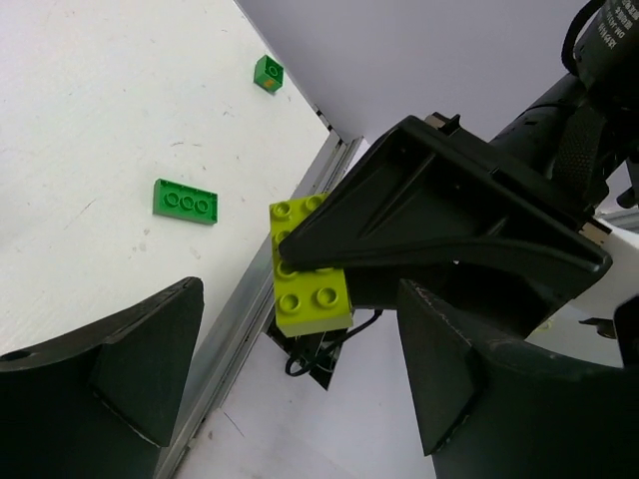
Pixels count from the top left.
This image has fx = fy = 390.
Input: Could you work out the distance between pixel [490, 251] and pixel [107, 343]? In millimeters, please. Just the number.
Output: 132
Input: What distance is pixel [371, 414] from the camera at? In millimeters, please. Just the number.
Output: 525
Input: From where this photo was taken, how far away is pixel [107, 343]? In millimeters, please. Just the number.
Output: 84
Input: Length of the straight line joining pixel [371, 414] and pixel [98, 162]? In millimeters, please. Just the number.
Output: 444
